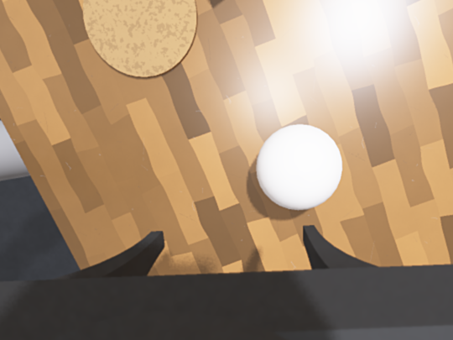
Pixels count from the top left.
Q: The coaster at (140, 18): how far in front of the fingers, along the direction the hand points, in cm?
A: About 13.0 cm along the axis.
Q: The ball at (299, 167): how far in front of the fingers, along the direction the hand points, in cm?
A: About 5.1 cm along the axis.
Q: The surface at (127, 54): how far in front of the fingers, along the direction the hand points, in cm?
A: About 12.9 cm along the axis.
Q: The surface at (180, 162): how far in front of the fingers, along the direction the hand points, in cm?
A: About 12.5 cm along the axis.
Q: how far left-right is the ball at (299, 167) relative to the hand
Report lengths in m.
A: Estimate: 0.041 m to the right.
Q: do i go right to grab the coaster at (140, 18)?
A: Nope
